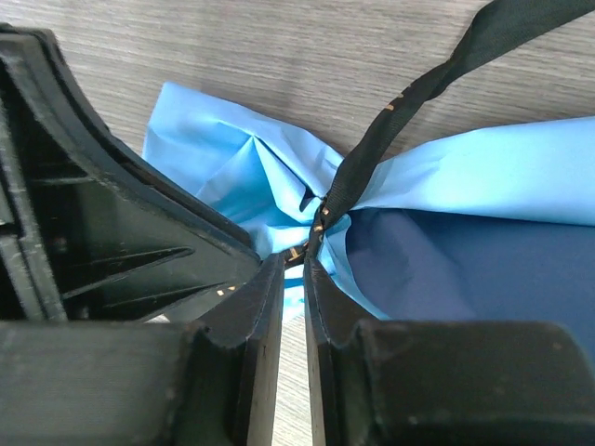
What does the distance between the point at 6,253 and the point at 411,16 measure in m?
0.198

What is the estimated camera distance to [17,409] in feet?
0.098

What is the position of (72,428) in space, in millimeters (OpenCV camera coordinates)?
(-18, 17, 29)

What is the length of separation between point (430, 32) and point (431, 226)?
10.0 centimetres

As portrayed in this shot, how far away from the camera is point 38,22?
28.4 cm

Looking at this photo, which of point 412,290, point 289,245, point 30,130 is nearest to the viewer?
point 30,130

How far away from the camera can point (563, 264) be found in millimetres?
130

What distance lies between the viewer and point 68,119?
0.104 meters

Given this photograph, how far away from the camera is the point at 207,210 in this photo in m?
0.160

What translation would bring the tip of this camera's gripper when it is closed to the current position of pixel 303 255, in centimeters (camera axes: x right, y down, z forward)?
(0.5, -0.3, 1.9)

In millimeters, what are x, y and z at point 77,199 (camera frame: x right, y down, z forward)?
(-72, -8, 118)

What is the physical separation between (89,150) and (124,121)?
6.93 inches

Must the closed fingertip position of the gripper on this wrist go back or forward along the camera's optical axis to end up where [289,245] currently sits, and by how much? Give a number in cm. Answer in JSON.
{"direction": "forward", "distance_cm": 2.4}

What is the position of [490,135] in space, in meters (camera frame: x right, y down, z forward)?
(0.074, -0.034, 0.140)

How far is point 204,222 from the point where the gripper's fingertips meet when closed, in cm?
4.0

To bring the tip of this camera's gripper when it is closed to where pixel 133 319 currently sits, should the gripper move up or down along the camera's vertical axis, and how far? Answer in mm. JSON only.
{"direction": "down", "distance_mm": 20}

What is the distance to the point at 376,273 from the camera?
0.156 metres

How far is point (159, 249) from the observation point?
141 mm

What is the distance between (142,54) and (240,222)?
0.504 ft

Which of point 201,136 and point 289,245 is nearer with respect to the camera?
point 289,245

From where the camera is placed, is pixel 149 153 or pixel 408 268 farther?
pixel 149 153

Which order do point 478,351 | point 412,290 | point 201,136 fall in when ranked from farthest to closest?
point 201,136
point 412,290
point 478,351

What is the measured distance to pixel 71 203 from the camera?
0.386 ft

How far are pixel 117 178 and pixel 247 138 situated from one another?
0.243 feet

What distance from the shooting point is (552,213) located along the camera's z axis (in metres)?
0.131

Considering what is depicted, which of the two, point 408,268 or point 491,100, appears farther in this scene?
point 491,100

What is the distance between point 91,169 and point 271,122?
94 mm
